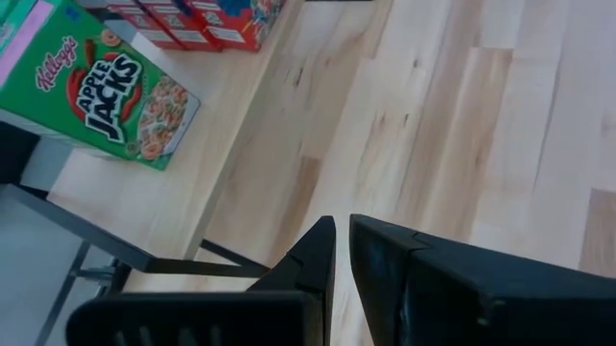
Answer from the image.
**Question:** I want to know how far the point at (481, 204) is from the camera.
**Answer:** 31.2 centimeters

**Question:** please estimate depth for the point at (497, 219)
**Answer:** 30.3 centimeters

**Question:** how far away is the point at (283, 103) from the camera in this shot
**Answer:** 44.3 centimeters

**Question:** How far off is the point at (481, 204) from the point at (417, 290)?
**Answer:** 30.0 centimeters

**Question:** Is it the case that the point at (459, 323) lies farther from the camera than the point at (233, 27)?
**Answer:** No

